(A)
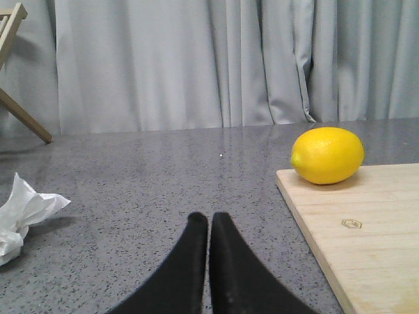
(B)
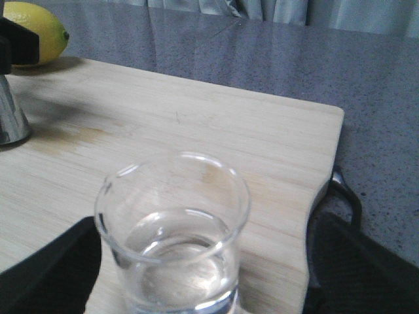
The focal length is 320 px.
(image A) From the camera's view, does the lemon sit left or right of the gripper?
right

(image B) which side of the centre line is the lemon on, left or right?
left

